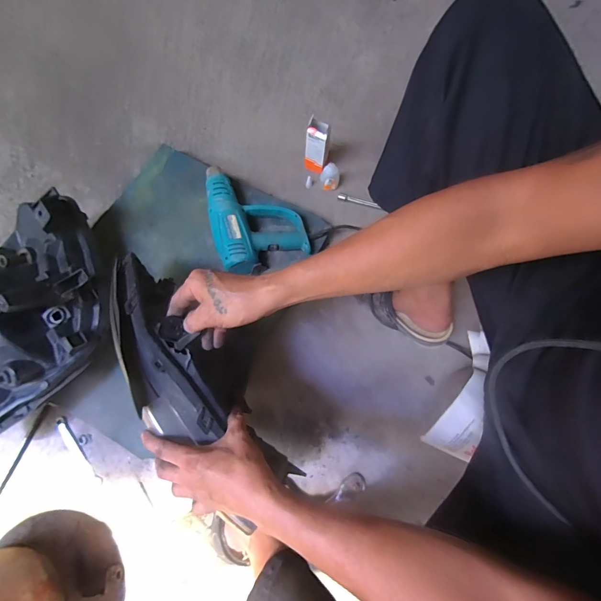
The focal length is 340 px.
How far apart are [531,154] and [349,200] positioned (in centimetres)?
42.4

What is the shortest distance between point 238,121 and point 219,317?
0.671 metres

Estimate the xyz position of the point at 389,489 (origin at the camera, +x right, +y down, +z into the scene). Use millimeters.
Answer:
(168, 356, 635)

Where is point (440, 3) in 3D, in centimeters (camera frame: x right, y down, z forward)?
(40.2, -84.9, 96.6)

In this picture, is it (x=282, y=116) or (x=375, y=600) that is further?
(x=282, y=116)

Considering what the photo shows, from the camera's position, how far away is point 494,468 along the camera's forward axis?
15.50 inches

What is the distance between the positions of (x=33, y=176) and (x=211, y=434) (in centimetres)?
79.8

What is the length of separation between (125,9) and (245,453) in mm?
1164

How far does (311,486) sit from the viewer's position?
0.639 metres

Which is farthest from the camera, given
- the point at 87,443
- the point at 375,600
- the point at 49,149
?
the point at 49,149

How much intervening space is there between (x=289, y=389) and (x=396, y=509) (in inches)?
11.58

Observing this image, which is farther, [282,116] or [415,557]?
[282,116]

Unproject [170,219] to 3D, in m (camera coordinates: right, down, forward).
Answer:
(-0.283, -0.177, 0.735)

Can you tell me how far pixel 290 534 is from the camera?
1.051 feet

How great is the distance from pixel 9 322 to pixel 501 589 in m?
0.767

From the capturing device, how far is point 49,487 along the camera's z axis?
63.9 centimetres

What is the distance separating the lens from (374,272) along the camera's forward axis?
341mm

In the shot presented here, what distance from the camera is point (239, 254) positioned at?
649mm

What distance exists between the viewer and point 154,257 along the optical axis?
2.311ft

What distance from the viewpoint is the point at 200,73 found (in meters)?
0.873

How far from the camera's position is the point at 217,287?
1.196ft

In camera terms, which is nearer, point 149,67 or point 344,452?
point 344,452

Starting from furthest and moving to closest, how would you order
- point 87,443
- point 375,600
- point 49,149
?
point 49,149, point 87,443, point 375,600
